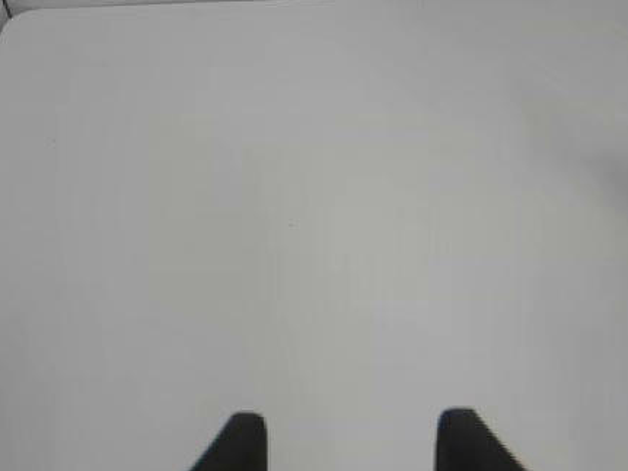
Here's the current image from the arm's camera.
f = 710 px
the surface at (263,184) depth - 52.0 centimeters
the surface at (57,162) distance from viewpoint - 55.1 centimeters
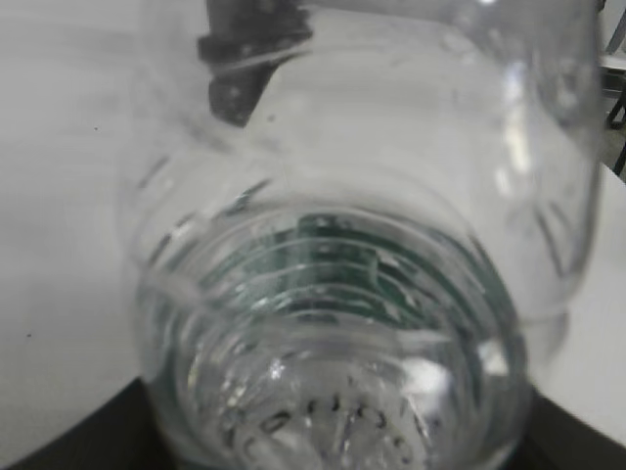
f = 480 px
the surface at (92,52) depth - 30.8 centimeters
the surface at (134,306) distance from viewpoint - 16.2 centimeters
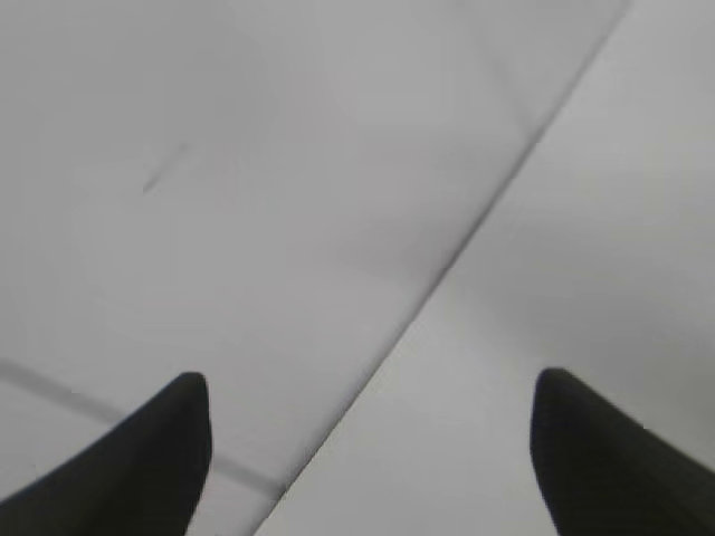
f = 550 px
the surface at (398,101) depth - 43.2 centimeters
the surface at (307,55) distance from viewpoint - 39.0 centimeters
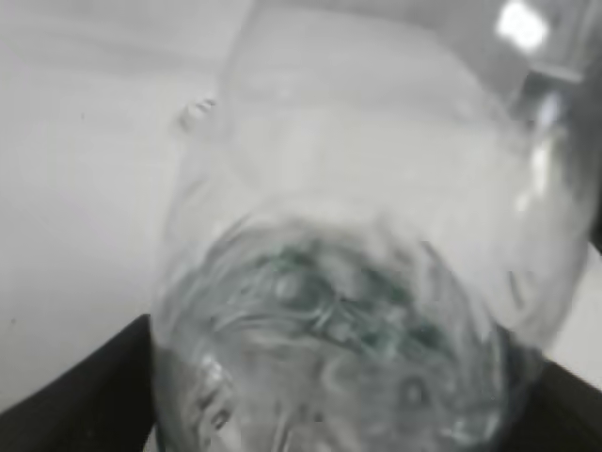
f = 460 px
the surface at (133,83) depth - 28.2 centimeters
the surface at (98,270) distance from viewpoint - 17.5 centimeters
